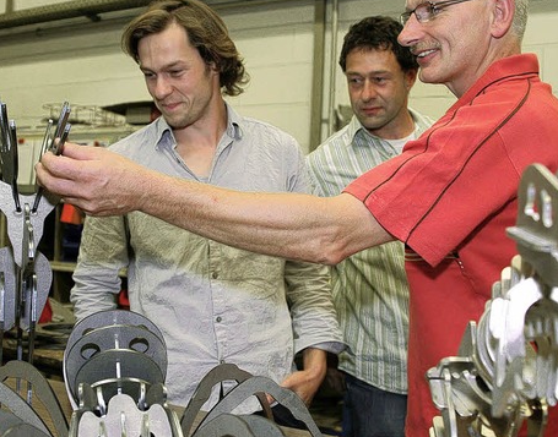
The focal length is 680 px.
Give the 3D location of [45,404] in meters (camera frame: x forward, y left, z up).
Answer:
(0.93, 0.32, -0.26)

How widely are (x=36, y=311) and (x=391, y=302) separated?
998 mm

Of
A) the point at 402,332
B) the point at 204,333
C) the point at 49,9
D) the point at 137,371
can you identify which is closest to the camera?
the point at 137,371

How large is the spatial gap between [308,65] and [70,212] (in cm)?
140

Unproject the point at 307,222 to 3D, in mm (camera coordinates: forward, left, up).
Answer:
(1020, -42, -6)

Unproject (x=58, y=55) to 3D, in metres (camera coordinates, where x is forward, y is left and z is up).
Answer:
(4.29, 1.40, 1.04)

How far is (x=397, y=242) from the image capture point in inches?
70.4

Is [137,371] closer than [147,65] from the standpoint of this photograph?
Yes

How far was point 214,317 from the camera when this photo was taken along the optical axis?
1407 millimetres

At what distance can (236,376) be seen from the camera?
3.18 ft

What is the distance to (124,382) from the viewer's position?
87 cm

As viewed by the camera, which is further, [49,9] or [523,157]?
[49,9]

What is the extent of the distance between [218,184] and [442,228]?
2.10ft

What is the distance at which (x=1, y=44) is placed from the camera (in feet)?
14.9

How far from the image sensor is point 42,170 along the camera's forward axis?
980 millimetres

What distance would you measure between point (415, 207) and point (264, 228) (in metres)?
0.22

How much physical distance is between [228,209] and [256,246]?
0.24 ft

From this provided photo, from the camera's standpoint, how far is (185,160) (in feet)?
5.02

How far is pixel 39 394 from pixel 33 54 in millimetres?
3920

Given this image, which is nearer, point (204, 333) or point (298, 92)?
point (204, 333)

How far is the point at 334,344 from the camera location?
1.57 meters

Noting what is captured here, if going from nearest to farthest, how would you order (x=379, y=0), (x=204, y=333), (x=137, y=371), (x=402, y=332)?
(x=137, y=371)
(x=204, y=333)
(x=402, y=332)
(x=379, y=0)

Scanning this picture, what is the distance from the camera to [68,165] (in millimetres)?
963
